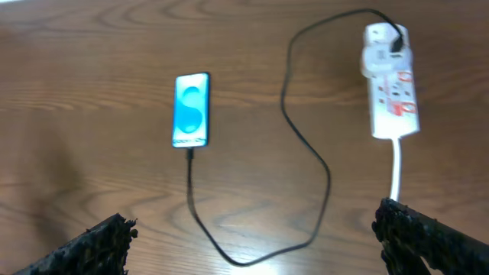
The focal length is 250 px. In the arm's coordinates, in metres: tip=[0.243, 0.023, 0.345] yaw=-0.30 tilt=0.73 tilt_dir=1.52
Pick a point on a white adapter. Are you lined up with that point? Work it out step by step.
White adapter: at (386, 64)
Spot straight below the gripper: (287, 210)
Gap right in the image ≈ 0.167 m
Gap up in the image ≈ 0.224 m
Image right, in the arm's axes = (cos(yaw), sin(yaw)) = (cos(-0.30), sin(-0.30)) = (0.955, -0.296)
Image up, in the arm's axes = (-sin(yaw), cos(yaw)) = (0.296, 0.955)
Move = gap right · image right + gap up · image up = 0.167 · (0.955, -0.296) + 0.224 · (0.296, 0.955) = (0.226, 0.164) m
Target = tip + move = (0.243, 0.023) + (0.226, 0.164) = (0.469, 0.187) m
Distance to move = √(0.226² + 0.164²) = 0.279 m
Lined up (within 0.02 m)? 0.279 ≥ 0.02, so no
